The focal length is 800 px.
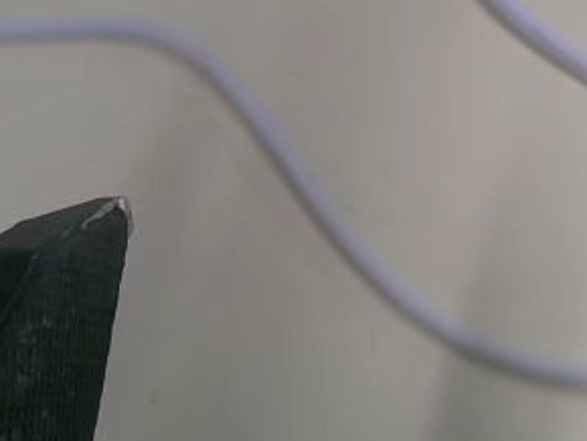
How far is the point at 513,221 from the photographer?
6.89 inches

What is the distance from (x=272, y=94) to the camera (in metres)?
0.19

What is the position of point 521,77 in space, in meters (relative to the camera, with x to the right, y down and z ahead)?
(0.056, -0.035, 0.191)

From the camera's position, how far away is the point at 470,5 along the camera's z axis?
0.20m

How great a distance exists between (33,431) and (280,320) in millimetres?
94

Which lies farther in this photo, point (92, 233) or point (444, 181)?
point (444, 181)

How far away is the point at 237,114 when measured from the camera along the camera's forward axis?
0.621ft

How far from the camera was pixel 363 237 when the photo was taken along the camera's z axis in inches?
6.89

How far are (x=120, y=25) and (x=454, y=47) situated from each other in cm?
8.4

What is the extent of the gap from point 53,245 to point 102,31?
13.1 cm

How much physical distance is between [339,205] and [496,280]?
0.124ft

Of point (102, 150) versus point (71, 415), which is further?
point (102, 150)

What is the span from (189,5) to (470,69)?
0.07 metres

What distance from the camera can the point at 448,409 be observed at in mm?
159

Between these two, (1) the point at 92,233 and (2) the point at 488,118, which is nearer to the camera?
(1) the point at 92,233

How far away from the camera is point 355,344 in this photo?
0.17 meters

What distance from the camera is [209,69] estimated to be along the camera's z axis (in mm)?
195

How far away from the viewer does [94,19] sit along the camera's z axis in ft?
0.66

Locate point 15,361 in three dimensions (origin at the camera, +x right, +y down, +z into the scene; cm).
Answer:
(-2.4, 1.2, 7.1)

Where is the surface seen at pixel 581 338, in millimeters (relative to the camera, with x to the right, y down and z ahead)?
(59, 24, 163)
